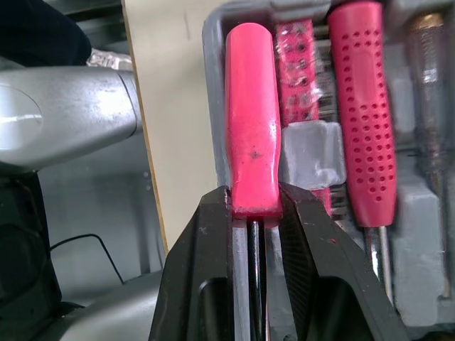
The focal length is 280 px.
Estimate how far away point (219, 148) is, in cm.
12.9
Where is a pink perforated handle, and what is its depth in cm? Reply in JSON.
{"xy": [356, 21], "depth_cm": 12.0}
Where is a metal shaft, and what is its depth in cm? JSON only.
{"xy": [254, 227], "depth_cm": 8.6}
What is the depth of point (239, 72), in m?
0.10
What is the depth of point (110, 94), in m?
0.29
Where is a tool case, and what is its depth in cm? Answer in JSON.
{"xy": [416, 236], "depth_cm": 12.7}
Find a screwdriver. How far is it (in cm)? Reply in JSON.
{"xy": [425, 38], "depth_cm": 12.5}
